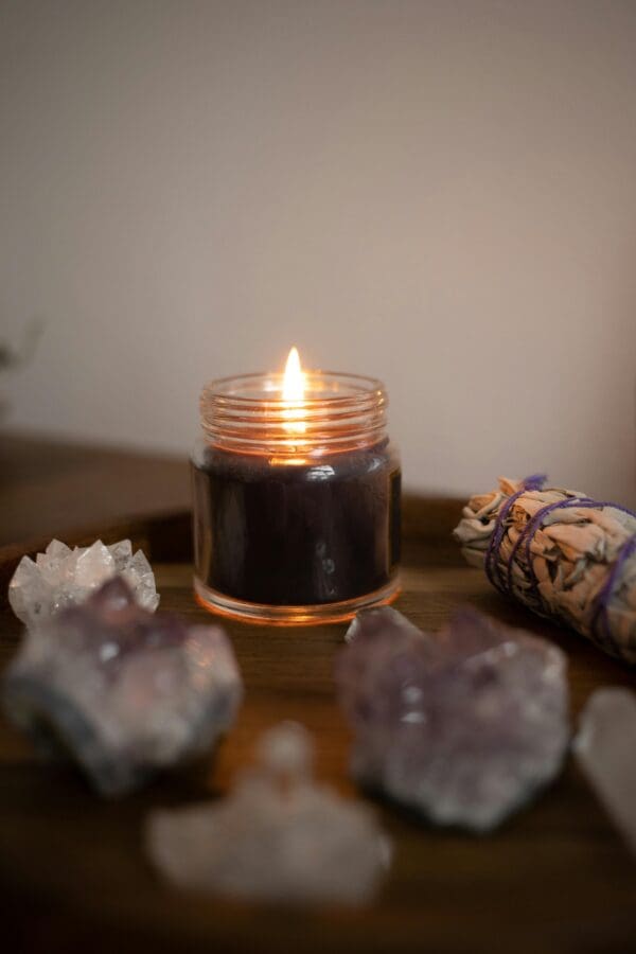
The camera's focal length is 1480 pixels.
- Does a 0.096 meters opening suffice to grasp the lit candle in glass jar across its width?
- Yep.
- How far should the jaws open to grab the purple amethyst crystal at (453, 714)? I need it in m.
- About 0.058 meters across.
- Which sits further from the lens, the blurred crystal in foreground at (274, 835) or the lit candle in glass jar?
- Probably the lit candle in glass jar.
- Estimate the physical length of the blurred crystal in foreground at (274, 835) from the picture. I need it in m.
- 0.054 meters.
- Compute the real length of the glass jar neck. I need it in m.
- I'd say 0.057 meters.
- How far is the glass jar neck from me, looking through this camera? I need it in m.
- 0.452 meters.
